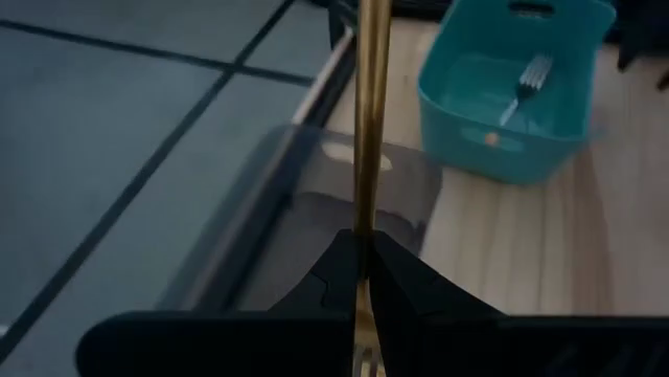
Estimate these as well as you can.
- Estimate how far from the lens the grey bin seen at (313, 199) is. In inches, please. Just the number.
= 12.5
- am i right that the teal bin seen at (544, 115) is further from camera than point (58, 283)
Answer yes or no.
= No.
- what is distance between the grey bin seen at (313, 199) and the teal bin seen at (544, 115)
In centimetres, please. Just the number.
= 25.4
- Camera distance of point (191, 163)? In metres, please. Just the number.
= 1.461
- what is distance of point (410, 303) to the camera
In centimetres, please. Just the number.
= 6.4
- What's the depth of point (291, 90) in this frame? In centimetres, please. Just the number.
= 168.5
